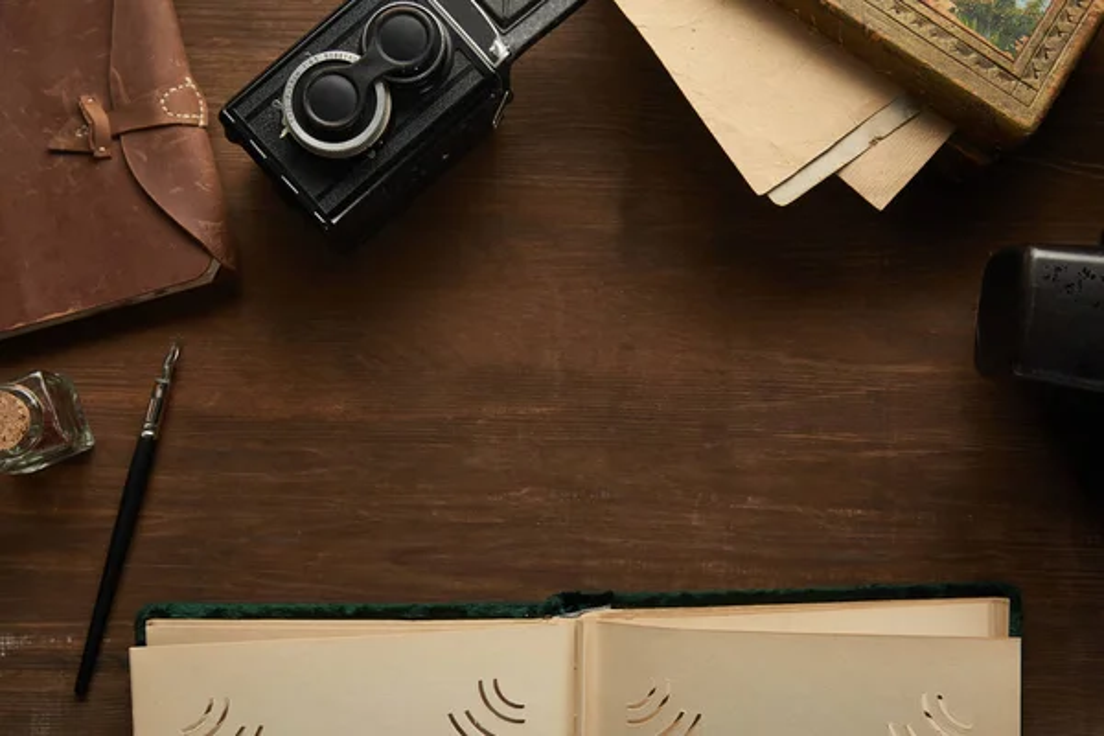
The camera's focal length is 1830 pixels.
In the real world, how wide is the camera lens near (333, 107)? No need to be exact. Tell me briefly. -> Just about 0.05 metres.
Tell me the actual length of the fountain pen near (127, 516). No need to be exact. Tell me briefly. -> Somewhere around 0.17 metres.
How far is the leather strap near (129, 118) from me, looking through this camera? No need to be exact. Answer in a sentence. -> It's about 0.83 metres away.
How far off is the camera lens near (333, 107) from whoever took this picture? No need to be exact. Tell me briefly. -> 0.78 metres or so.
